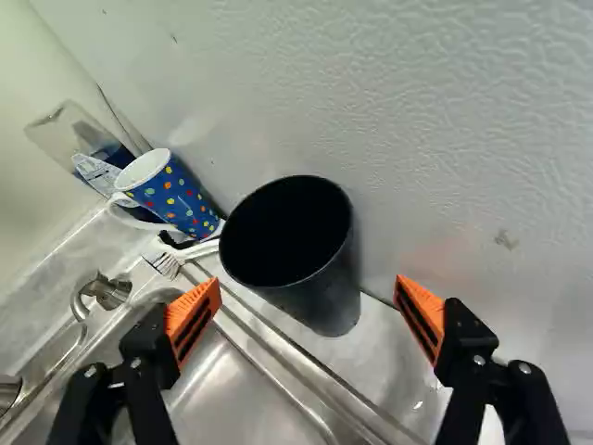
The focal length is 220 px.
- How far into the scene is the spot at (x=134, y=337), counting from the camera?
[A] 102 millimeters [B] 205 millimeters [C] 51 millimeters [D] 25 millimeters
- A
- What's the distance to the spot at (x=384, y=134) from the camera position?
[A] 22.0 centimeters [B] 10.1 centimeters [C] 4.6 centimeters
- B
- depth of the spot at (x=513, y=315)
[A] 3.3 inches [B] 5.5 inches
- B
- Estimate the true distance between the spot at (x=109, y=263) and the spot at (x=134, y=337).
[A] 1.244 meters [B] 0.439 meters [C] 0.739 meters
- B
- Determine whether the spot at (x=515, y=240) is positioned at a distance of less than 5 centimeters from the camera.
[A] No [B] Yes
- A
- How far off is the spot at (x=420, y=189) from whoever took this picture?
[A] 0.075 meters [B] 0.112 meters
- B
